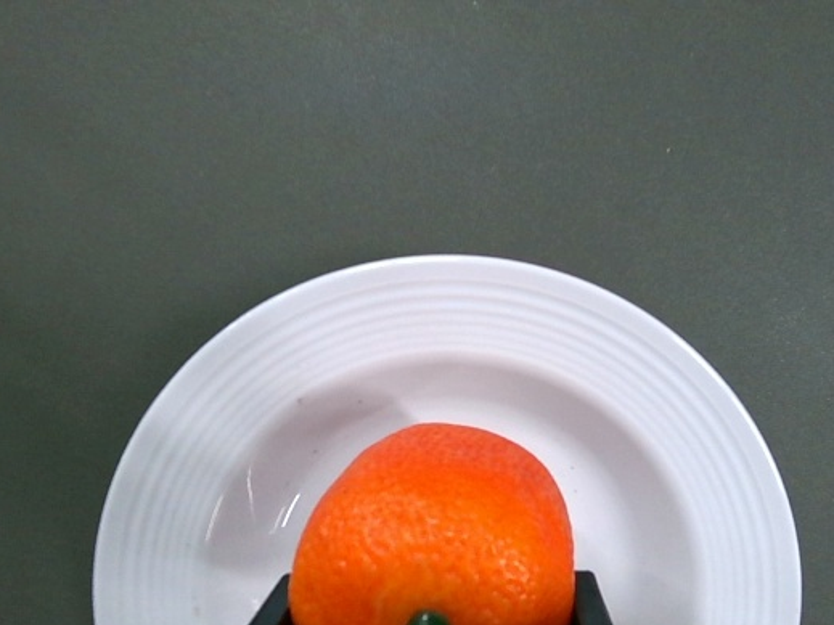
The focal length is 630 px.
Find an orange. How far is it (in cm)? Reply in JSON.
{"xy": [429, 598], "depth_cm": 11.9}
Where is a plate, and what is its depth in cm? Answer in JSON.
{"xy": [667, 434], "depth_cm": 19.5}
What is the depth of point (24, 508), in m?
0.220
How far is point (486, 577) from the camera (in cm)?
12.0
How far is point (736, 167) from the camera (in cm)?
21.0
